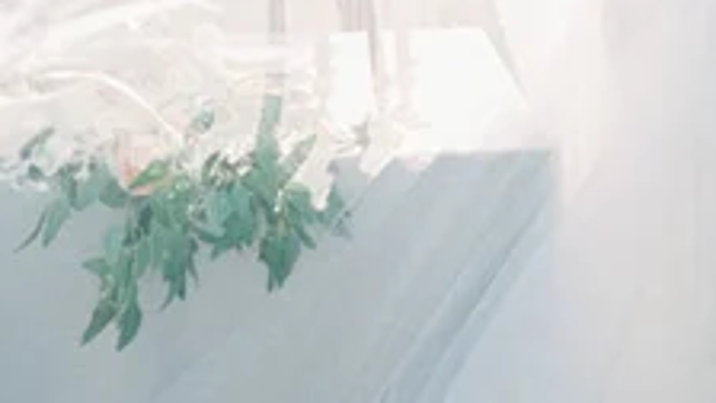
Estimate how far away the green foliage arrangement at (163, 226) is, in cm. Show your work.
Edge pixels: (39, 245), (308, 141)
Actual span ≈ 32.2 cm
Apparent span = sqrt((308 - 39)^2 + (245 - 141)^2) = 288 px
Focal length ≈ 2440 px
Distance from the camera = focal length * actual span / apparent span = 2440 * 32.2 / 288 = 272.8 cm
